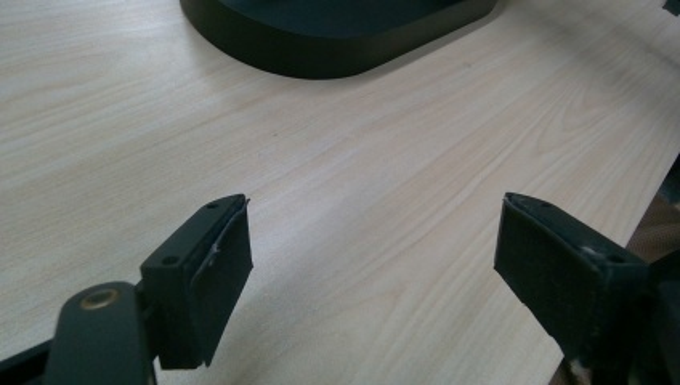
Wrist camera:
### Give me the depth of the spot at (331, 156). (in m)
About 0.18 m from the camera.

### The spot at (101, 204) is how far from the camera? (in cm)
The depth is 14 cm.

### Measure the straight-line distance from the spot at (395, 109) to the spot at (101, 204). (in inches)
roughly 6 in

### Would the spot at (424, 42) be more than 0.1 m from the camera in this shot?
Yes.

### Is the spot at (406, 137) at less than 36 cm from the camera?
Yes.

